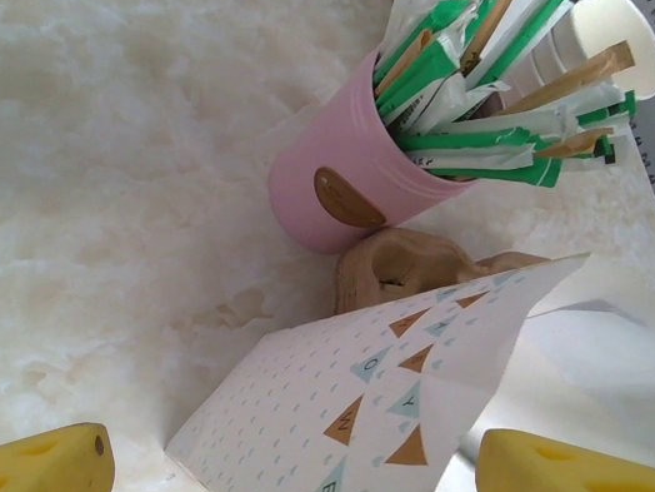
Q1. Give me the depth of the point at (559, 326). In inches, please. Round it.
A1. 7 in.

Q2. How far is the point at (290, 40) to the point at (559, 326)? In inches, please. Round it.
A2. 15 in.

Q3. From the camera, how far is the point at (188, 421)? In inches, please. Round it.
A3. 12 in.

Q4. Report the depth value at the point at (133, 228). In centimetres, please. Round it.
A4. 35 cm.

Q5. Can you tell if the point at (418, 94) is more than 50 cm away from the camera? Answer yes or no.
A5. No.

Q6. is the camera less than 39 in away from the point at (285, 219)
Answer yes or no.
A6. Yes.

